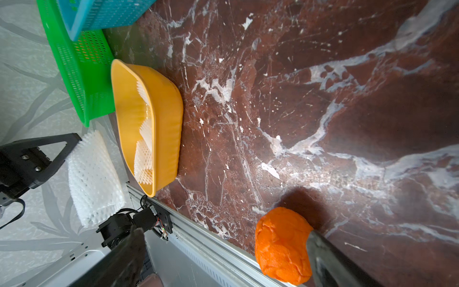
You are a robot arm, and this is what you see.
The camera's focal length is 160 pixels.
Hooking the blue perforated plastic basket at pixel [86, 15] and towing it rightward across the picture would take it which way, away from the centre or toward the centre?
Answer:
Toward the centre
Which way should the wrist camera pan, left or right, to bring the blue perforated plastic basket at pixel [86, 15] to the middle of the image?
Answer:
Left
